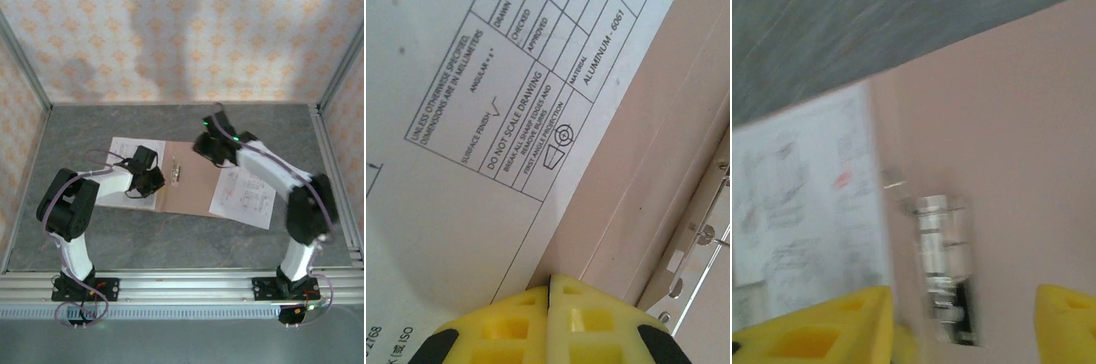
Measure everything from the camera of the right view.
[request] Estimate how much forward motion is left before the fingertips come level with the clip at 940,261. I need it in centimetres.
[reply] Close to 13.6 cm.
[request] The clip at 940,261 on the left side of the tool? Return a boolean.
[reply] true
